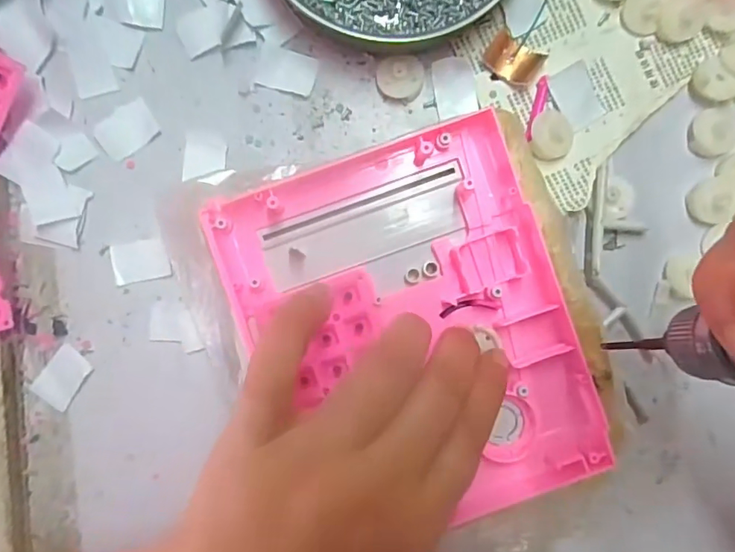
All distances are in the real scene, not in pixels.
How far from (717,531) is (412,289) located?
198 mm

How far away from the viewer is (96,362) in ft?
0.841

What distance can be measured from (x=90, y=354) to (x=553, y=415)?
0.747ft

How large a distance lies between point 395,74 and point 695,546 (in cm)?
28.1

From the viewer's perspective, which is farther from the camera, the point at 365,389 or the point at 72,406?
the point at 72,406

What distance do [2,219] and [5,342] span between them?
0.061 m

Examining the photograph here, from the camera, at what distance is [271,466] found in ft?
0.515

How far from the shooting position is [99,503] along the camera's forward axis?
25.5 cm

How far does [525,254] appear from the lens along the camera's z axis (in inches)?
8.77

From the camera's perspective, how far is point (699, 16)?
0.818ft

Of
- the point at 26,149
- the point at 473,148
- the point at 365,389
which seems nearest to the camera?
the point at 365,389

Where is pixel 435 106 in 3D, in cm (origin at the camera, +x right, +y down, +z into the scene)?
(3.5, -8.6, 25.7)

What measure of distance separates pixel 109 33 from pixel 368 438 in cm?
23.5

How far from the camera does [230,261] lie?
0.216 meters

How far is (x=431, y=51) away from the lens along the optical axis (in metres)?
0.256

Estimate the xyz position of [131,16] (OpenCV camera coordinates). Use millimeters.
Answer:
(-118, -130, 253)

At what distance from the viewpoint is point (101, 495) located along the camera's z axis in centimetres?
25.6

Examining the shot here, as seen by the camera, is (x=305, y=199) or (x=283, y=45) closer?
(x=305, y=199)

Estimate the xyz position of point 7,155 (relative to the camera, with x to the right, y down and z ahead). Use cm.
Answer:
(-17.8, -5.9, 24.8)

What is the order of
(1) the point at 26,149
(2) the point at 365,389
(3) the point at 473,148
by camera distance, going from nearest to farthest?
1. (2) the point at 365,389
2. (3) the point at 473,148
3. (1) the point at 26,149

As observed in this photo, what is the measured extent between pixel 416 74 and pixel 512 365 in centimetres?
14.7

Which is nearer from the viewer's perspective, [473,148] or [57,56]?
[473,148]

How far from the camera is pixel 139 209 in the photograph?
0.838 ft
